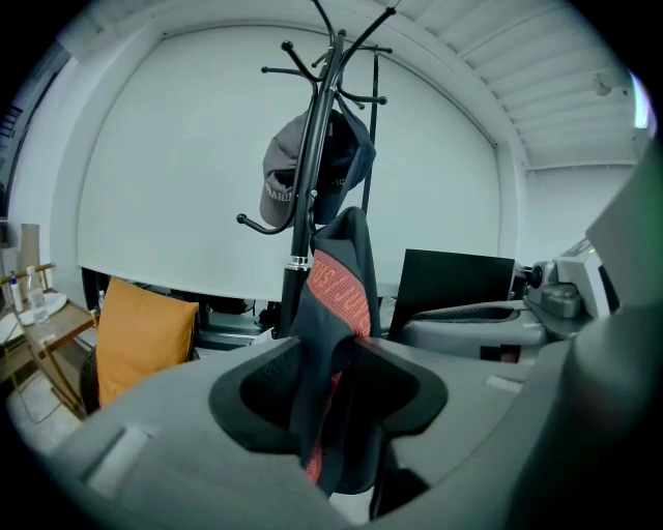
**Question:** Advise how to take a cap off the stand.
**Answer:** Grip its brim and lift it gently off the hook.

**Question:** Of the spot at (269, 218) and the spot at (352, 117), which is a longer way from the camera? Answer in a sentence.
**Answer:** Depth comparison of the spot at (269, 218) and the spot at (352, 117): the farther is the spot at (269, 218).

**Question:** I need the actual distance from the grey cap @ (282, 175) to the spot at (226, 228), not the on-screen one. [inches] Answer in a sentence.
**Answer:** The distance separating the grey cap @ (282, 175) and the spot at (226, 228) is roughly 16.2 in.

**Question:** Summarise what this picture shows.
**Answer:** A black coat stand holding caps and a dark and red piece of fabric stands in a white-walled room, with an orange-covered chair back to the left and a dark screen to the right.

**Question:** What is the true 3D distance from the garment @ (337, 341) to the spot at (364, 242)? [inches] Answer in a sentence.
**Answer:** The distance of the garment @ (337, 341) from the spot at (364, 242) is about 3.2 in.

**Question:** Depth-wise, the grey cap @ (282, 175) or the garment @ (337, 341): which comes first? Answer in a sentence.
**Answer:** Weighing the grey cap @ (282, 175) against the garment @ (337, 341) for camera distance, the nearer is the garment.

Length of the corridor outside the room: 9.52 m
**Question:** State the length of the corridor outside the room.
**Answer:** 9.52 m

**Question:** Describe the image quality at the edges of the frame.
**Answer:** The corners are black and the view is strongly curved, as if taken through a fisheye lens.

